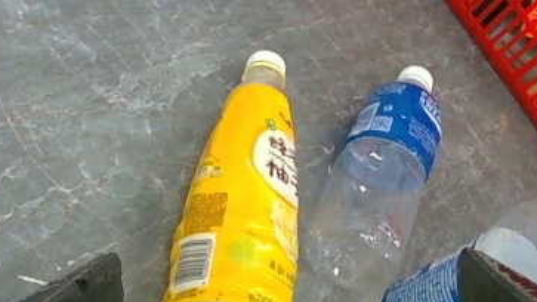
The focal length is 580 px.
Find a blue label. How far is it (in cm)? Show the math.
Position in the image: (400, 114)
Edge pixels: (366, 107), (440, 140)
Apparent span = sqrt((440 - 366)^2 + (140 - 107)^2) = 81 px
True span: about 6.2 cm
Distance = focal length * true span / apparent span = 580 * 6.2 / 81 = 44.4 cm
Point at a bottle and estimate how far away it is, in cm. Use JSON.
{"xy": [232, 267], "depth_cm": 29.8}
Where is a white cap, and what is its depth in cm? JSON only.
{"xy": [413, 74], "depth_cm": 48.6}
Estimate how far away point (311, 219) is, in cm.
40.9
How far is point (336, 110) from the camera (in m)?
0.484
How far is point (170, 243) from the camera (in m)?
0.356
